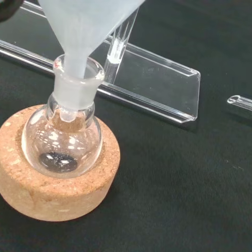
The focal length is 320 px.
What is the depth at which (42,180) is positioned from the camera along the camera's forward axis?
0.18 meters

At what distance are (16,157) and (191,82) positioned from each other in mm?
229

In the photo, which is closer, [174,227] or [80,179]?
[80,179]

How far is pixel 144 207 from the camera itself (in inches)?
9.03

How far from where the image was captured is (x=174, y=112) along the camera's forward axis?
0.31m

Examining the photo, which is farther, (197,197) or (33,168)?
(197,197)

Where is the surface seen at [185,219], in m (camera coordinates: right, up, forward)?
(0.043, -0.068, 0.233)

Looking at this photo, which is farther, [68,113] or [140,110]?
[140,110]

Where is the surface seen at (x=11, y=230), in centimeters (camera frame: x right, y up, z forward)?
(-6.6, -6.1, 19.0)

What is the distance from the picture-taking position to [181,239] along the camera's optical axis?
0.722ft

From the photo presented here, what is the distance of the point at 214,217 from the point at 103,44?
0.22 m

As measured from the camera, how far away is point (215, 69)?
0.42m

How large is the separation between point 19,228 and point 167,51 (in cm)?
29.3

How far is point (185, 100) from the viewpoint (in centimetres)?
32.9

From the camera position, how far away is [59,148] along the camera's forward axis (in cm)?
19.0

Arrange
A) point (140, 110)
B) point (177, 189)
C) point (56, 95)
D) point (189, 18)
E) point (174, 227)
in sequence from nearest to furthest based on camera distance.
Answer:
1. point (56, 95)
2. point (174, 227)
3. point (177, 189)
4. point (140, 110)
5. point (189, 18)

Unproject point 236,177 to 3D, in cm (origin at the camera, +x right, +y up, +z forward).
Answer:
(9.8, -4.6, 28.1)

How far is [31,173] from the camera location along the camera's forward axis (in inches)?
7.32

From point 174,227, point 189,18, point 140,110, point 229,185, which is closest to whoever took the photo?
point 174,227

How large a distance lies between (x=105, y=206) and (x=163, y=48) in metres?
0.26

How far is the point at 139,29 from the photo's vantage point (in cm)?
43.1

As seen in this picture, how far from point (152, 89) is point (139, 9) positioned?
7.89 inches

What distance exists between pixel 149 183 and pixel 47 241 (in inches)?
3.45
